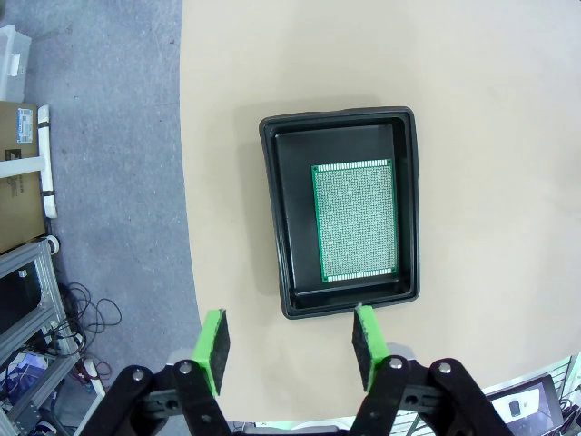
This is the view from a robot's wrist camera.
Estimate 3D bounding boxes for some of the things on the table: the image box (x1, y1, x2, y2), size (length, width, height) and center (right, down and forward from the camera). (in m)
black plastic tray: [260, 107, 419, 319]; [0.190, 0.137, 0.032]; [0.052, -0.003, 0.304] m

